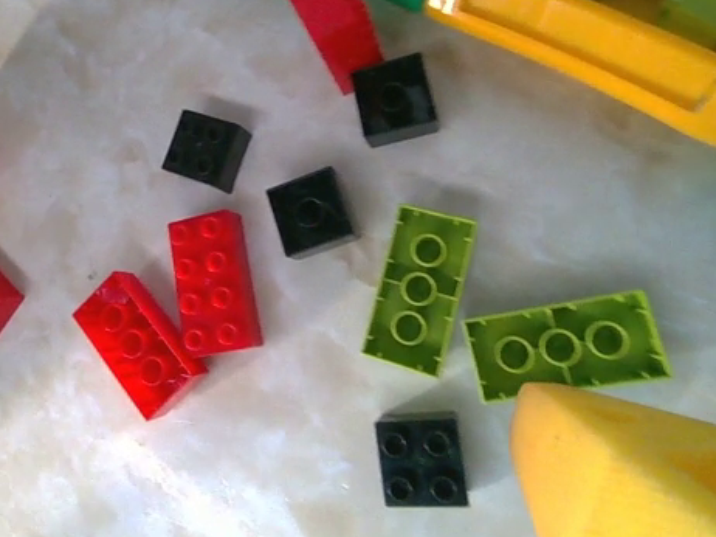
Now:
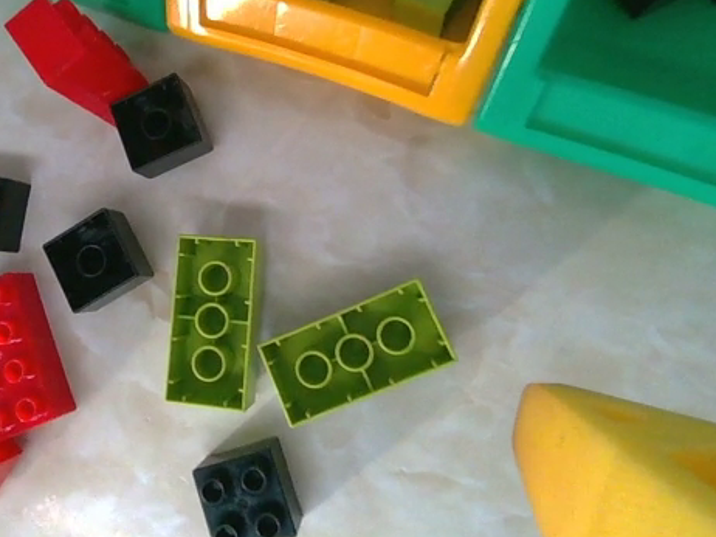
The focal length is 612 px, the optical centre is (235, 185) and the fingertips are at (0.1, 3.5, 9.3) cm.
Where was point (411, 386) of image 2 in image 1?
[613, 392]
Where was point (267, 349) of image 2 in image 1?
[470, 326]
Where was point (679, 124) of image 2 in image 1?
out of view
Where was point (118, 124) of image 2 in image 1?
[357, 93]
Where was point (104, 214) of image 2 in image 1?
[329, 173]
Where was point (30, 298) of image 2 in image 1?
[238, 237]
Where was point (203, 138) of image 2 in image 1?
[436, 119]
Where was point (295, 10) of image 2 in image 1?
[566, 8]
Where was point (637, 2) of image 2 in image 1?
out of view
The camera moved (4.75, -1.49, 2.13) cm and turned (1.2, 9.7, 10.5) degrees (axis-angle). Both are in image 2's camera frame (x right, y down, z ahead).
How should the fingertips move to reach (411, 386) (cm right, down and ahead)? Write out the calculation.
Same point in image 1: (613, 392)
Lens distortion: small
With the camera's turn undone = (613, 392) rotated by (-1.2, -9.7, -10.5) degrees = (513, 330)
Disparity in x = 513 - 411 = 102 px
Pixels from centre = 513 - 235 = 278 px
Depth = (focal length * move right - pixels from centre * move ahead) / disparity = (612 * 4.75 - 278 * 2.13) / 102 = (2907 - 592.14) / 102 = 2314.86 / 102 = 22.7 cm
Right of the camera = (x - centre x) * depth / focal length = (411 - 235) * 22.7 / 612 = 6.5 cm
Down from the camera = (y - centre y) * depth / focal length = (386 - 185) * 22.7 / 612 = 7.5 cm
From the fingertips = (right, down, depth) - fingertips = (6.5, 7.5, 22.7) - (0.1, 3.5, 9.3) = (6.4, 4.0, 13.4) cm
Between the fingers? no
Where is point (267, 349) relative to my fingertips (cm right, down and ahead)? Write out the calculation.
Same point in image 1: (470, 326)
Lens distortion: small
With the camera's turn undone = (470, 326) rotated by (-1.2, -9.7, -10.5) degrees = (380, 298)
Disparity in x = 380 - 267 = 113 px
Pixels from centre = 380 - 235 = 145 px
Depth = (focal length * move right - pixels from centre * move ahead) / disparity = (612 * 4.75 - 145 * 2.13) / 113 = (2907 - 308.85) / 113 = 2598.15 / 113 = 23.0 cm
Right of the camera = (x - centre x) * depth / focal length = (267 - 235) * 23.0 / 612 = 1.2 cm
Down from the camera = (y - centre y) * depth / focal length = (349 - 185) * 23.0 / 612 = 6.2 cm
From the fingertips = (right, down, depth) - fingertips = (1.2, 6.2, 23.0) - (0.1, 3.5, 9.3) = (1.1, 2.7, 13.7) cm
Between the fingers? no
